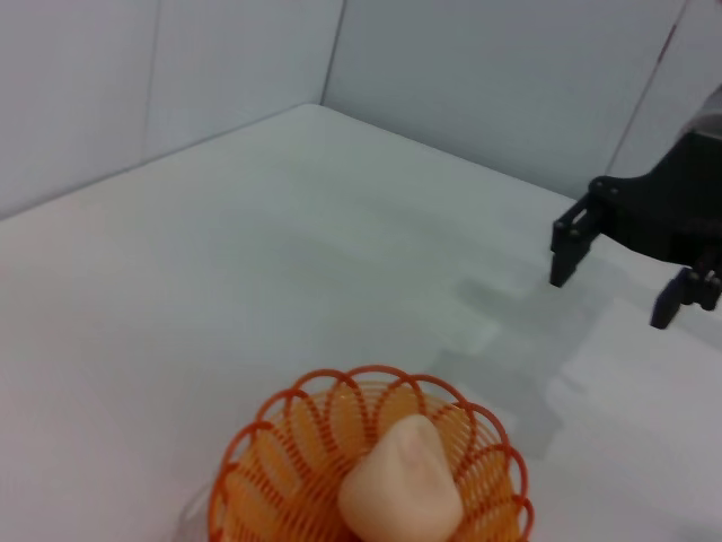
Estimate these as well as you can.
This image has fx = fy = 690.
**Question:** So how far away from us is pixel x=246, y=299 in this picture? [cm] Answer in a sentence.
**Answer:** From the viewpoint of this photo, pixel x=246, y=299 is 48.1 cm away.

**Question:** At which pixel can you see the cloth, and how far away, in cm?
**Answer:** This photo doesn't show any cloth.

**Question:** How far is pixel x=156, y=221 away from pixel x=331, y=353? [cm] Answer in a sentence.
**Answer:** Pixel x=156, y=221 and pixel x=331, y=353 are 18.9 cm apart.

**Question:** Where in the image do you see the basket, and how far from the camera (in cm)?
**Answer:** x=283, y=475, 31.8 cm

